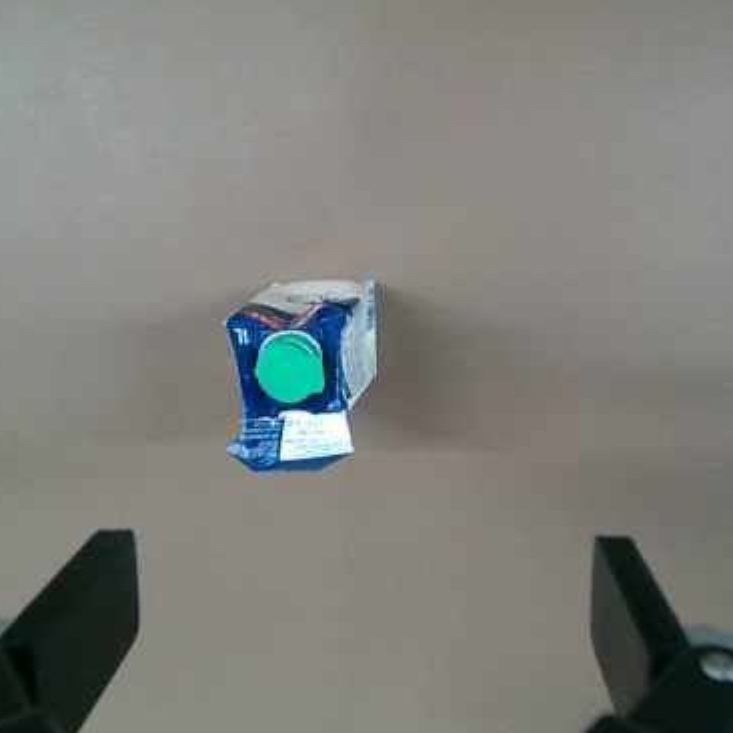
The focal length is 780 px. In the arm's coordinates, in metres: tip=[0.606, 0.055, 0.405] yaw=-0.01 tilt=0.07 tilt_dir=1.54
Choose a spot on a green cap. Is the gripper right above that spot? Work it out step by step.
Green cap: pixel (291, 369)
Spot straight below the gripper: (403, 328)
Error right in the picture ≈ -0.050 m
Error up in the picture ≈ 0.004 m
Picture right, in the arm's axes = (cos(yaw), sin(yaw)) = (cos(-0.01), sin(-0.01)) = (1.000, -0.010)
Picture up, in the arm's axes = (-sin(yaw), cos(yaw)) = (0.010, 1.000)
Move = error right × picture right + error up × picture up = -0.050 × (1.000, -0.010) + 0.004 × (0.010, 1.000) = (-0.050, 0.005) m
New position = tip + move = (0.606, 0.055) + (-0.050, 0.005) = (0.556, 0.060) m
Length of the move = √((-0.050)² + 0.005²) = 0.050 m
Lined up (within 0.02 m)? 0.050 ≥ 0.02, so no
